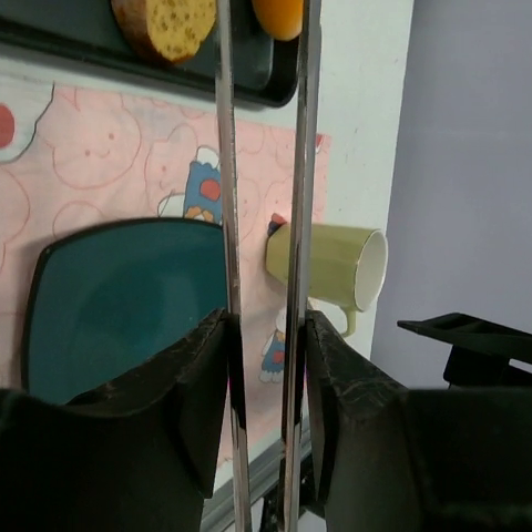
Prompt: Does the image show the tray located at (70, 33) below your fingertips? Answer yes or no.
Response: No.

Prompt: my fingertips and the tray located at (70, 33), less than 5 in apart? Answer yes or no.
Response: No.

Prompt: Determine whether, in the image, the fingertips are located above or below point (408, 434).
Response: Above.

